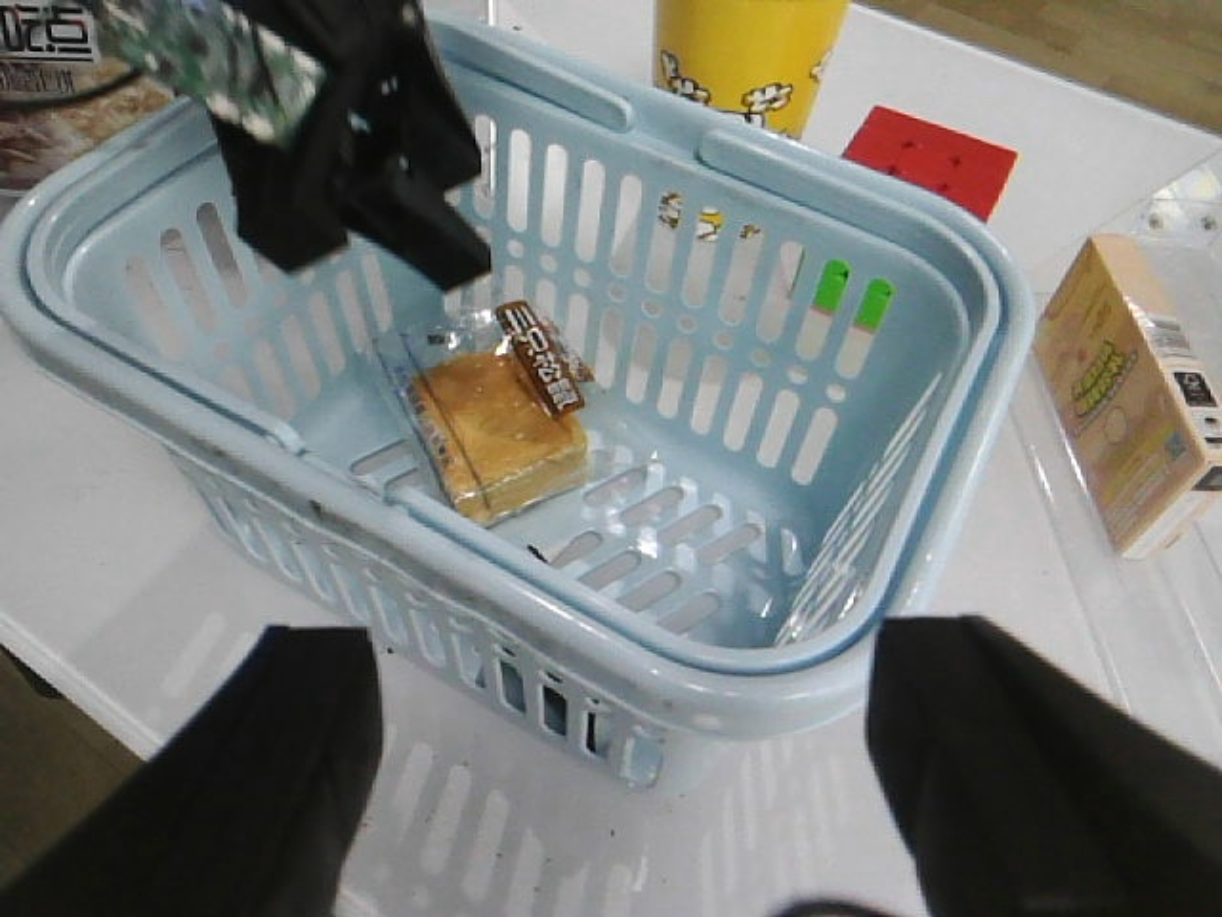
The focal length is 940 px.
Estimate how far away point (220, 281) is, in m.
0.391
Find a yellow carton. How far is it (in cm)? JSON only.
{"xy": [1131, 390], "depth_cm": 47.3}
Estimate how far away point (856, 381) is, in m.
0.408
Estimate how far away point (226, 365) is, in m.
0.414
